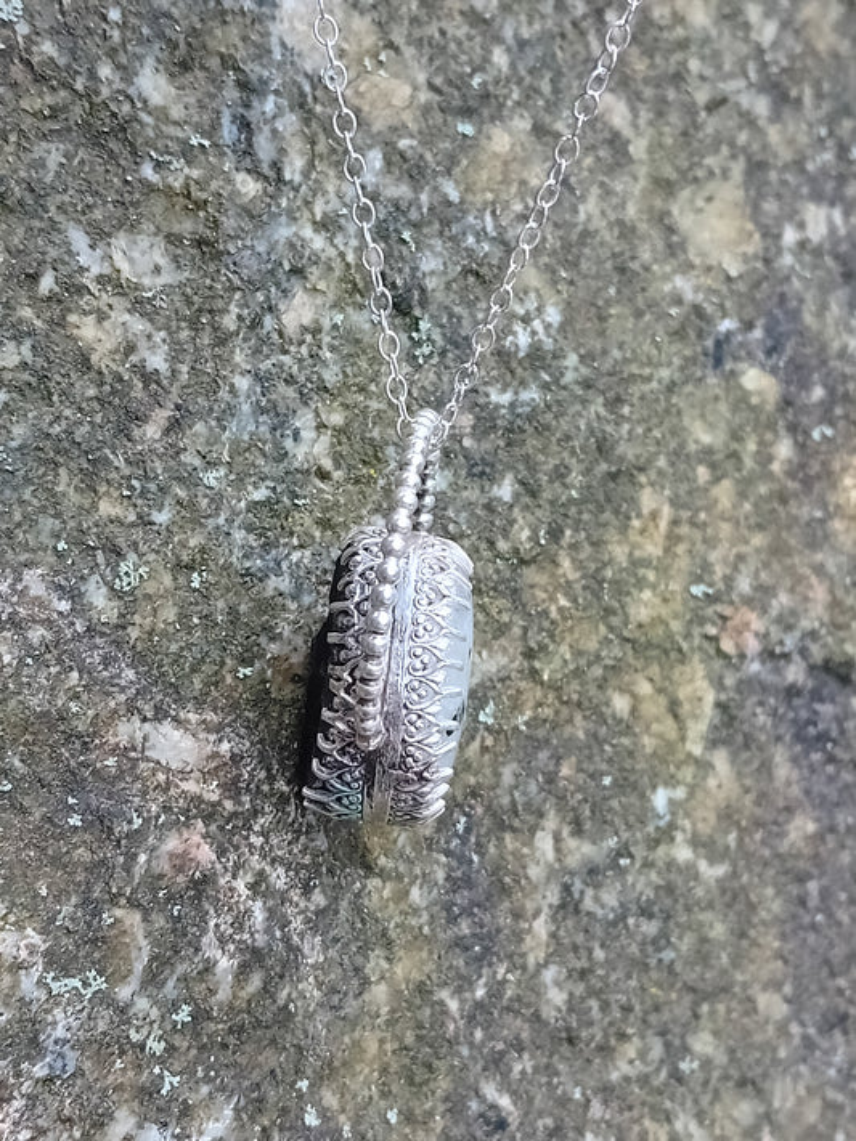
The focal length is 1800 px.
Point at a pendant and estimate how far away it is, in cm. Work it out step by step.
Position in the image: (394, 660)
Endpoints: (375, 820), (426, 410)
Span in pixels = √((426 − 375)² + (820 − 410)²) = 413 px
True span ≈ 3.3 cm
Depth = focal length × true span ÷ span in pixels = 1800 × 3.3 ÷ 413 = 14.4 cm
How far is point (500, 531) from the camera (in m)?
0.17
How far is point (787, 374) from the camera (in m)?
0.18
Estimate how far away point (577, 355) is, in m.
0.17
